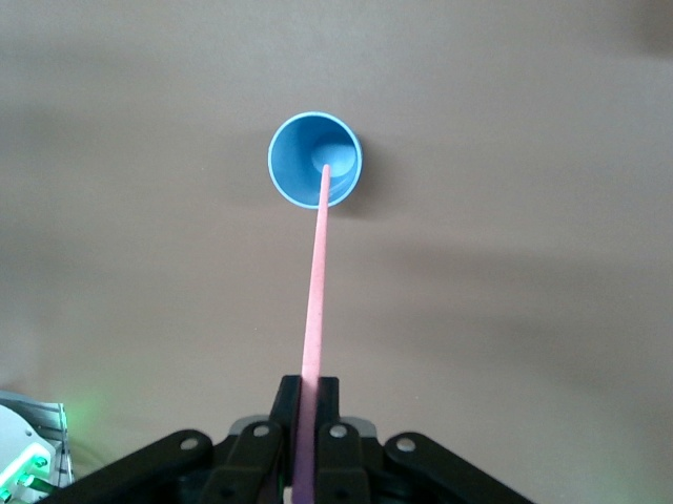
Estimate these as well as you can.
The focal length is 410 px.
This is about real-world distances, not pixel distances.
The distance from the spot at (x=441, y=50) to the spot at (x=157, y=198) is 35.5cm.
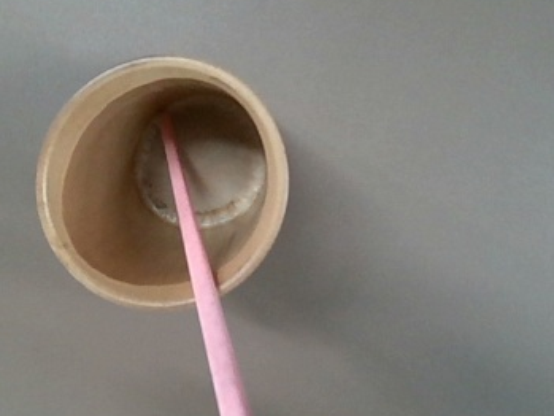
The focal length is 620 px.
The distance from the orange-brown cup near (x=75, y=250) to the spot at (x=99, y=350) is 15.2cm.
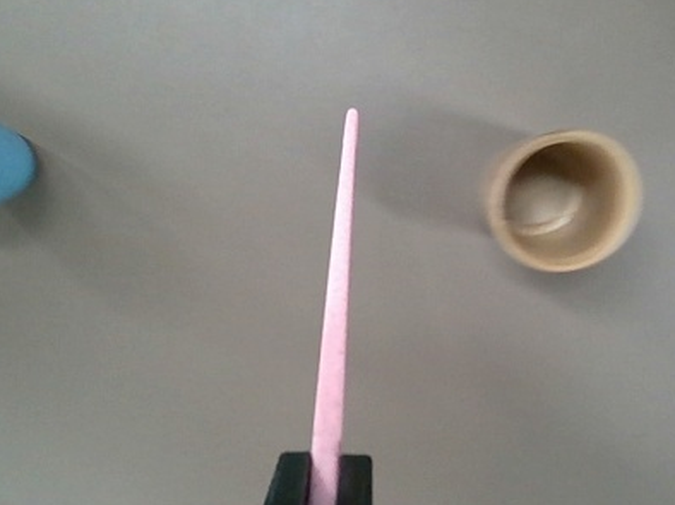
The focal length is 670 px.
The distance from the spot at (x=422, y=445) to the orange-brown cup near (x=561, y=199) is 22.5cm.
